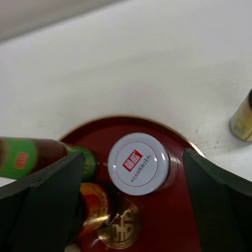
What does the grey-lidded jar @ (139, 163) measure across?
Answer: 64 millimeters
